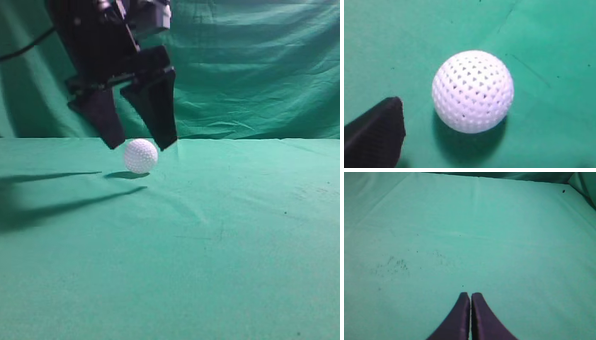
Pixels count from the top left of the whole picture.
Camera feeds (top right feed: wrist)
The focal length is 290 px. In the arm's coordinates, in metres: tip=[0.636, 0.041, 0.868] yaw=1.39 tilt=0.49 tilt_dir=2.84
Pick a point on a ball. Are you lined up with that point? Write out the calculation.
Ball: at (472, 90)
Going straight down, the gripper lands at: (508, 116)
Gap right in the image ≈ -0.016 m
Gap up in the image ≈ 0.012 m
Image right, in the arm's axes = (cos(yaw), sin(yaw)) = (cos(1.39), sin(1.39)) = (0.180, 0.984)
Image up, in the arm's axes = (-sin(yaw), cos(yaw)) = (-0.984, 0.180)
Move = gap right × image right + gap up × image up = -0.016 × (0.180, 0.984) + 0.012 × (-0.984, 0.180) = (-0.015, -0.014) m
Target = tip + move = (0.636, 0.041) + (-0.015, -0.014) = (0.621, 0.027) m
Length of the move = √((-0.015)² + (-0.014)²) = 0.021 m
Lined up (within 0.02 m)? 0.021 ≥ 0.02, so no
